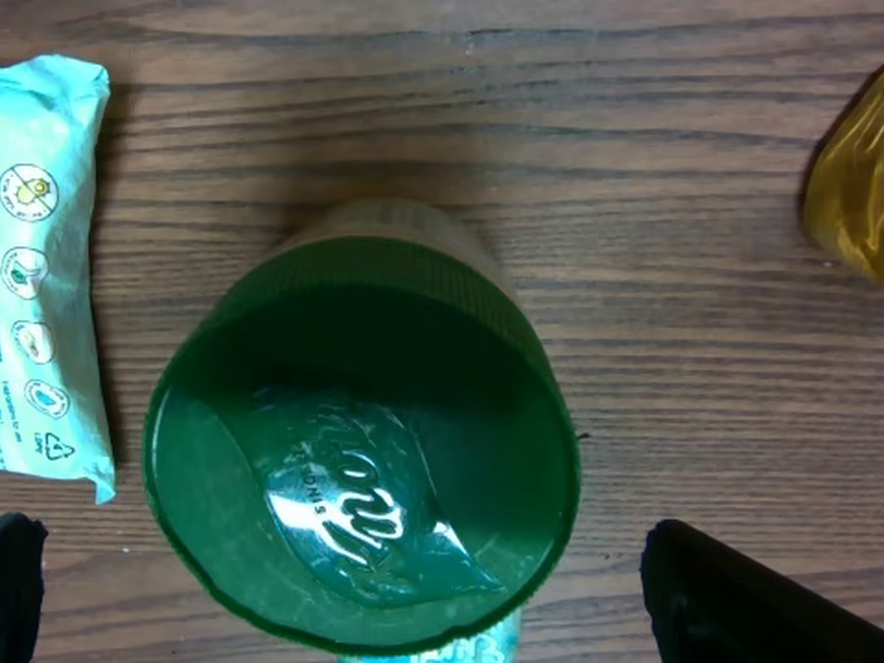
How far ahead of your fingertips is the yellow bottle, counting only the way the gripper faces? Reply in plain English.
That'd be 5.5 cm.
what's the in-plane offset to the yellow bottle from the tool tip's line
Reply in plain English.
Move 11.0 cm to the right and 4.7 cm up.
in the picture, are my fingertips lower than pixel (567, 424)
Yes.
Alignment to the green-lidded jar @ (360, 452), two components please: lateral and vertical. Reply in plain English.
Move the gripper 0.1 cm to the right and 1.8 cm up.
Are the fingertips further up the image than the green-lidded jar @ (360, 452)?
No.
